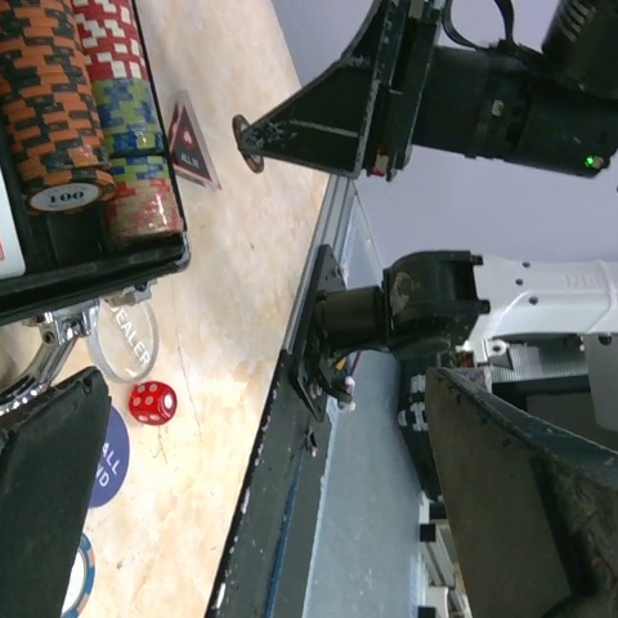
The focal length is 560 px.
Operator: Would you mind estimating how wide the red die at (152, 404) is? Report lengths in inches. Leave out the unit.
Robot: 0.9
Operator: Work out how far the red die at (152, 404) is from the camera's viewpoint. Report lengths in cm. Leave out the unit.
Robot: 27.9
